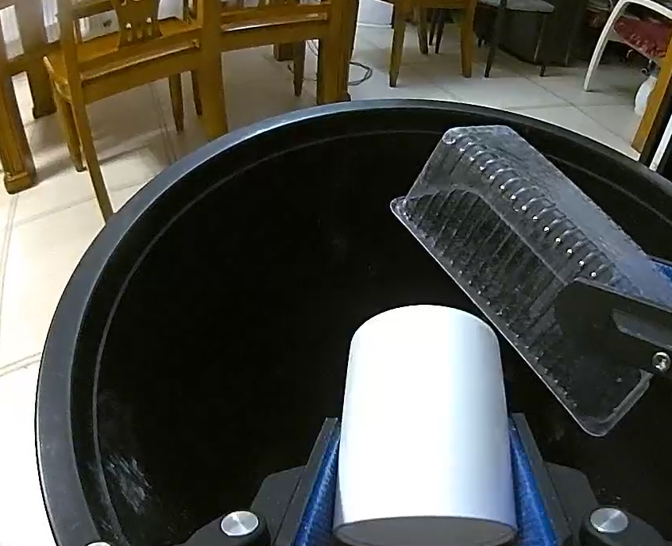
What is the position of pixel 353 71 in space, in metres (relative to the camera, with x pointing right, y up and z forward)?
(0.058, 1.002, 2.313)

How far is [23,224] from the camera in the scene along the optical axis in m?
1.419

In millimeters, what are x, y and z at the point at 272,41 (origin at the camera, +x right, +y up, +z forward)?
(-226, 737, 1450)

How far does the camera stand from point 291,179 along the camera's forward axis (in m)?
0.236

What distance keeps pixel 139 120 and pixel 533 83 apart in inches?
78.80

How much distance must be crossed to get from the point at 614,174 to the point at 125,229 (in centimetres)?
22.3

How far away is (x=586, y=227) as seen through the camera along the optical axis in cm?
13.2

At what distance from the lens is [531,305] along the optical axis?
13.8cm

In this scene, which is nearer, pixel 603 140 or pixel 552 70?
pixel 603 140

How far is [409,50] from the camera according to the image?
2.637 metres

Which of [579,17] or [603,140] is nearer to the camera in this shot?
[603,140]

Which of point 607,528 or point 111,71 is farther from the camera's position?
point 111,71

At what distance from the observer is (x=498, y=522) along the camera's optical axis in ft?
0.267

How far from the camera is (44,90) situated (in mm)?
2000

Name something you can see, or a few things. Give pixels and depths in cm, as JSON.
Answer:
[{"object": "tray", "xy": [532, 256], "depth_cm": 13.7}, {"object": "round black trash bin", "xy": [70, 383], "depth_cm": 13.2}, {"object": "white paper cup", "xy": [425, 424], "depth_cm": 9.3}]

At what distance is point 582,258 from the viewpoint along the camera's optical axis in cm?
12.7

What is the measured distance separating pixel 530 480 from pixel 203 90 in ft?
4.920

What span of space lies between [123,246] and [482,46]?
117.25 inches
